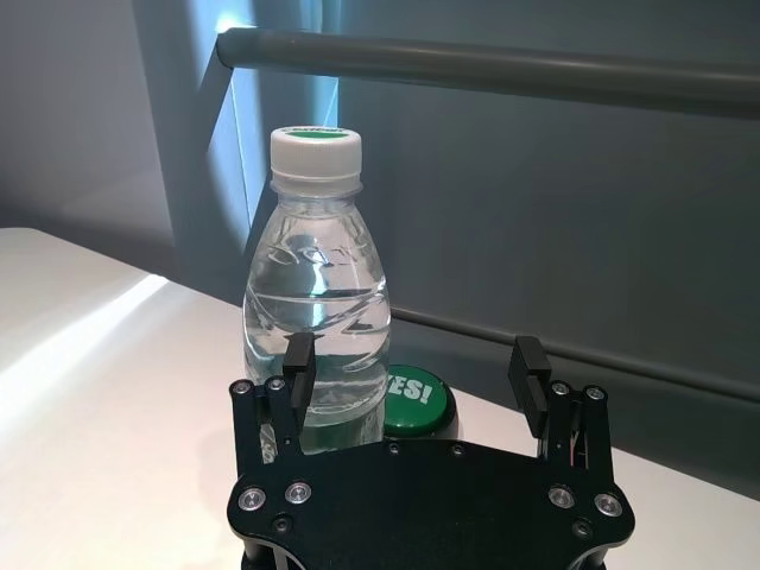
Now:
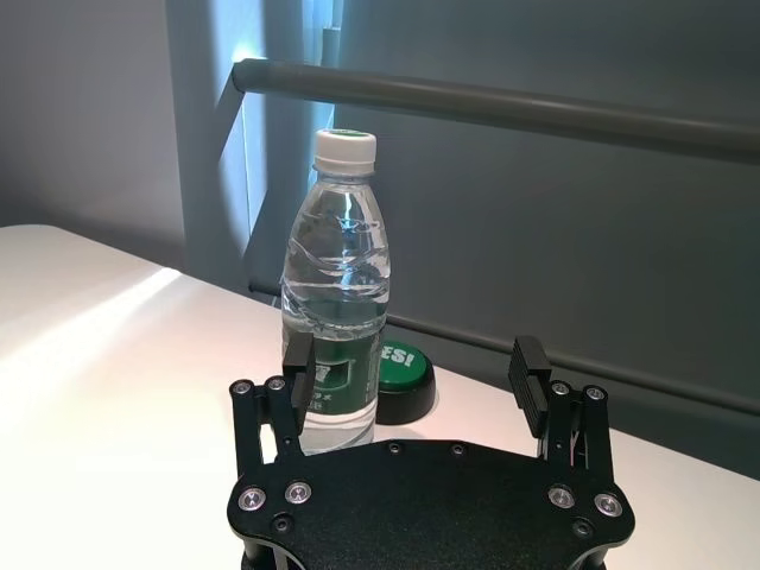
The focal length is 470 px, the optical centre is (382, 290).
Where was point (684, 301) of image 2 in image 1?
[737, 282]
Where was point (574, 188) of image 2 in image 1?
[610, 159]
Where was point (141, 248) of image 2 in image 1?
[130, 250]
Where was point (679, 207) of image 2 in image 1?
[735, 176]
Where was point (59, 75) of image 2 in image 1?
[19, 59]
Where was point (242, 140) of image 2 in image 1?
[234, 122]
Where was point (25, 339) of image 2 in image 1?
out of view
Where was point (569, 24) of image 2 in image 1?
out of view
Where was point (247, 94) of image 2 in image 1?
[236, 70]
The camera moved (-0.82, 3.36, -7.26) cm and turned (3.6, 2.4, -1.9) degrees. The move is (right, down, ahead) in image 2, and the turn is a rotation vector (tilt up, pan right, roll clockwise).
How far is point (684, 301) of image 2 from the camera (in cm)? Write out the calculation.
Same point in image 1: (737, 282)
Lens distortion: small
Corrected for the turn = (737, 282) rotated by (-3.6, -2.4, 1.9) degrees = (707, 322)
Disparity in x = 707 - 684 = 23 px
Pixels from centre = 707 - 382 = 325 px
Depth = (focal length * move right - pixels from centre * move ahead) / disparity = (470 * (-0.82) - 325 * (-7.26)) / 23 = (-385.4 - (-2359.5)) / 23 = 1974.1 / 23 = 85.8 cm
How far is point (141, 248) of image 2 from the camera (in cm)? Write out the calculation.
Same point in image 1: (130, 250)
Lens distortion: small
Corrected for the turn = (130, 250) rotated by (-3.6, -2.4, 1.9) degrees = (106, 270)
Disparity in x = 106 - 141 = -35 px
Pixels from centre = 106 - 382 = -276 px
Depth = (focal length * move right - pixels from centre * move ahead) / disparity = (470 * (-0.82) - (-276) * (-7.26)) / (-35) = (-385.4 - 2003.76) / (-35) = -2389.16 / (-35) = 68.3 cm
